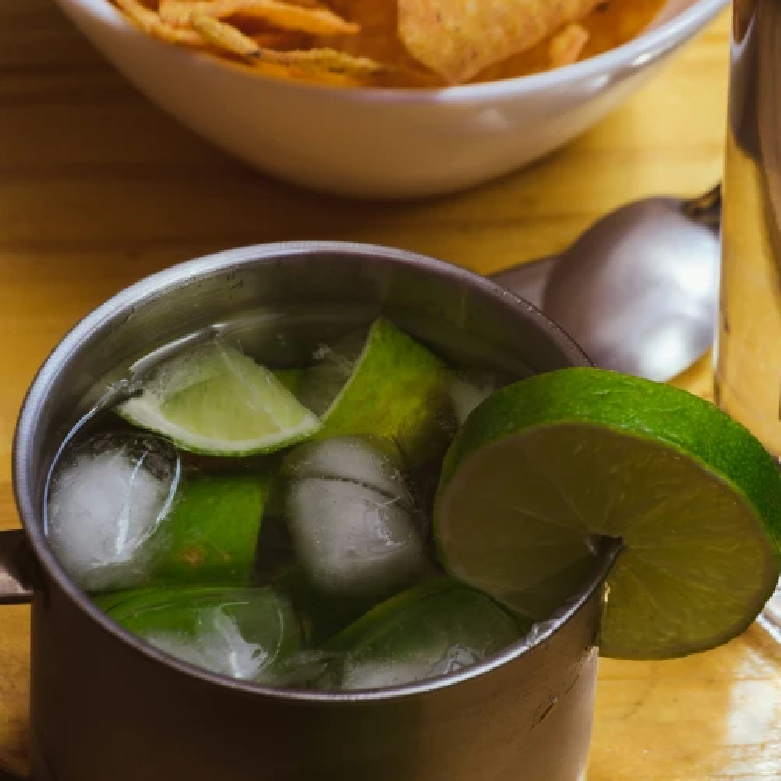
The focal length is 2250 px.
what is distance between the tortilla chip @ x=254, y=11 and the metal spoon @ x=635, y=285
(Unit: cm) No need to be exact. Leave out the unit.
9
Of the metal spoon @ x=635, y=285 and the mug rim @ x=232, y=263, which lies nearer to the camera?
mug rim
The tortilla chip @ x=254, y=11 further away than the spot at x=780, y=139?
Yep.
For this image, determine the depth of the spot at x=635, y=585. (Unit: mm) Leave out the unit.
317
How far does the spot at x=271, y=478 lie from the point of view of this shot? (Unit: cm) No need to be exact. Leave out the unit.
35
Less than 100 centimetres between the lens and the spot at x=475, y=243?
Yep.
